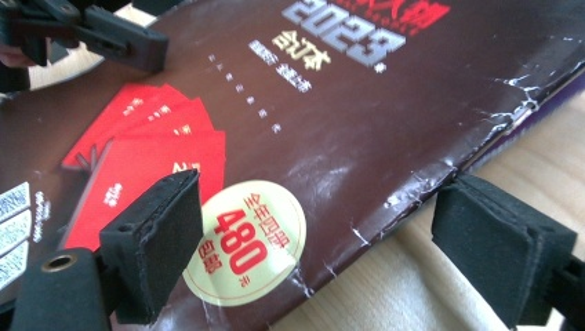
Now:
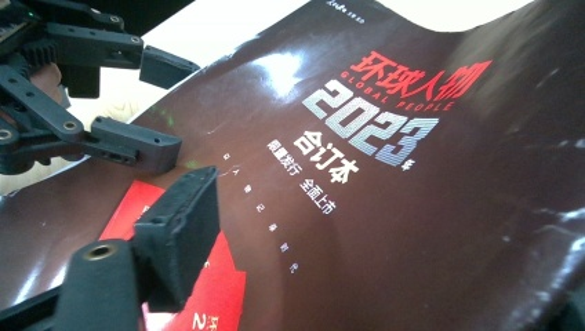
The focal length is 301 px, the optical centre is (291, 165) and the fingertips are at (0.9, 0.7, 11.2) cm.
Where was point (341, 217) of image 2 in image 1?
[315, 93]
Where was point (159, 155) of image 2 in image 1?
[148, 49]
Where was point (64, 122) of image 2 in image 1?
[61, 3]
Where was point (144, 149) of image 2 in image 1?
[134, 41]
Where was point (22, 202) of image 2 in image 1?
[21, 102]
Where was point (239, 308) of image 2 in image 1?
[220, 156]
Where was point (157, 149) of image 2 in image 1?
[147, 43]
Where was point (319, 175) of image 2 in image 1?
[294, 61]
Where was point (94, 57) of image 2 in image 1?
out of view
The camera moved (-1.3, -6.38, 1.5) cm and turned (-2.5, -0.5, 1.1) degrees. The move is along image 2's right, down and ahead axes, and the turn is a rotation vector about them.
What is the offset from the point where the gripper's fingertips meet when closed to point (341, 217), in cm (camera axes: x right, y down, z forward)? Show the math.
Same point in image 1: (315, 93)
Lens distortion: small
With the camera's turn undone = (315, 93) rotated by (2.5, 0.5, -1.1) degrees = (316, 78)
Parallax in y = 78 − 217 = -139 px
Pixels from centre = 78 − 165 = -87 px
Depth = (focal length × move down − pixels from centre × move ahead) / parallax = (301 × (-6.38) − (-87) × 1.5) / (-139) = (-1920.38 − (-130.5)) / (-139) = -1789.88 / (-139) = 12.9 cm
Right of the camera = (x − centre x) × depth / focal length = (341 − 291) × 12.9 / 301 = 2.1 cm
Down from the camera = (y − centre y) × depth / focal length = (217 − 165) × 12.9 / 301 = 2.2 cm
From the fingertips = (right, down, depth) − fingertips = (2.1, 2.2, 12.9) − (0.9, 0.7, 11.2) = (1.2, 1.5, 1.7) cm
Between the fingers? no
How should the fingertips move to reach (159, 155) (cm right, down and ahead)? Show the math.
Same point in image 1: (148, 49)
Lens distortion: small
With the camera's turn undone = (148, 49) rotated by (2.5, 0.5, -1.1) degrees = (146, 37)
Parallax in y = 37 − 155 = -118 px
Pixels from centre = 37 − 165 = -128 px
Depth = (focal length × move down − pixels from centre × move ahead) / parallax = (301 × (-6.38) − (-128) × 1.5) / (-118) = (-1920.38 − (-192)) / (-118) = -1728.38 / (-118) = 14.6 cm
Right of the camera = (x − centre x) × depth / focal length = (159 − 291) × 14.6 / 301 = -6.4 cm
Down from the camera = (y − centre y) × depth / focal length = (155 − 165) × 14.6 / 301 = -0.5 cm
From the fingertips = (right, down, depth) − fingertips = (-6.4, -0.5, 14.6) − (0.9, 0.7, 11.2) = (-7.3, -1.2, 3.4) cm
Between the fingers? no
